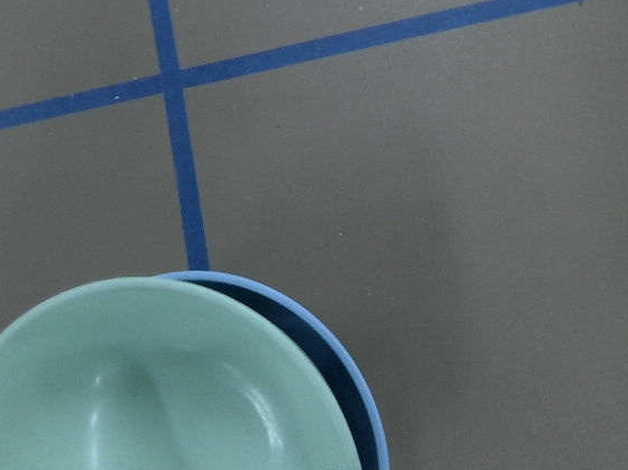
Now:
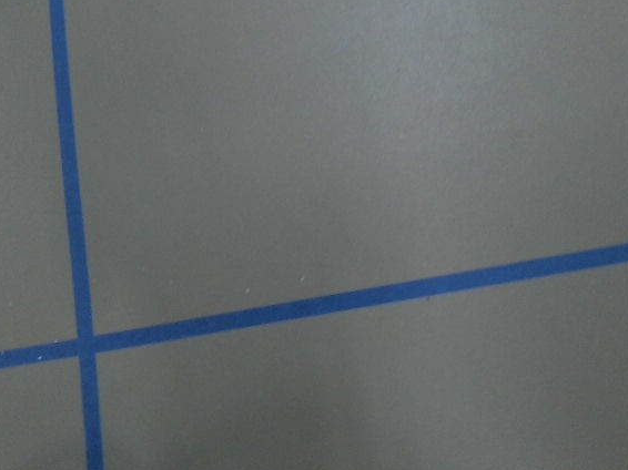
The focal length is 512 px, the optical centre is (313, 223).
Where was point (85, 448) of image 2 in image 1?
[177, 193]
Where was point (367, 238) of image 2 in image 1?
out of view
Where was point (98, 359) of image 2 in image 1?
[186, 95]
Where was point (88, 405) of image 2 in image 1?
[177, 146]
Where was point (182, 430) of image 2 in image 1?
[290, 167]
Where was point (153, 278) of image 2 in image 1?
[247, 2]
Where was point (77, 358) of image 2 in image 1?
[161, 95]
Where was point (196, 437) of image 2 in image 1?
[308, 173]
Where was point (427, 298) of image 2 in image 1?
[578, 3]
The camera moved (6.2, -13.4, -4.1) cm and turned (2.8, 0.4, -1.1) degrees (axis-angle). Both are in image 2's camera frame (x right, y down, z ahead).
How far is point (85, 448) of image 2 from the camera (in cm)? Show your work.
In image 1: (177, 193)
Lens distortion: small
Corrected for the turn = (177, 193) rotated by (-2.8, -0.4, 1.1) degrees = (174, 215)
Shift in y = 215 − 448 = -233 px
Pixels from centre = 215 − 223 = -8 px
Depth = (focal length × move down − pixels from centre × move ahead) / shift = (512 × (-13.4) − (-8) × (-4.1)) / (-233) = (-6860.8 − 32.8) / (-233) = -6893.6 / (-233) = 29.6 cm
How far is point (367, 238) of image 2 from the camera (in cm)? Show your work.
In image 1: out of view, so can't triangulate
Depth by eye ≈ 29.8 cm
